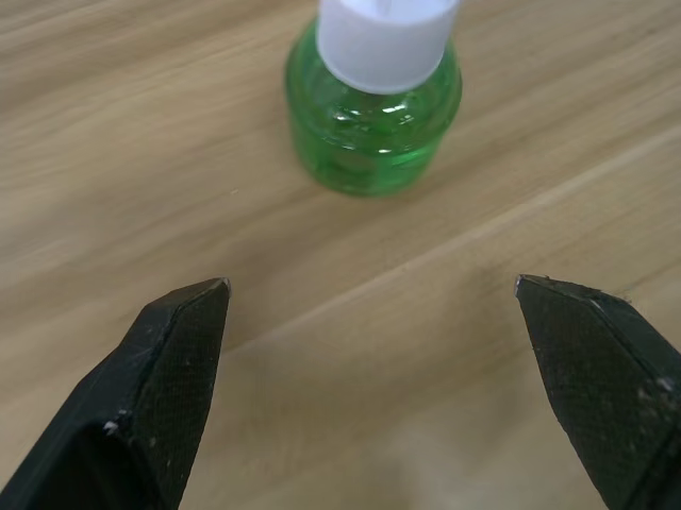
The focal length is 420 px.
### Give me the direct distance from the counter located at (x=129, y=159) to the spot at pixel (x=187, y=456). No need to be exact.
9 cm

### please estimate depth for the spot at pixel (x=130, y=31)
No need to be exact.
14 cm

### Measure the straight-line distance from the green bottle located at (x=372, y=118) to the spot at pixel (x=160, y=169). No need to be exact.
7 cm

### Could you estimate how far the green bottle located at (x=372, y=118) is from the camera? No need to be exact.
10 cm

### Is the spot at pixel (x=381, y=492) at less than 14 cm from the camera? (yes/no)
yes

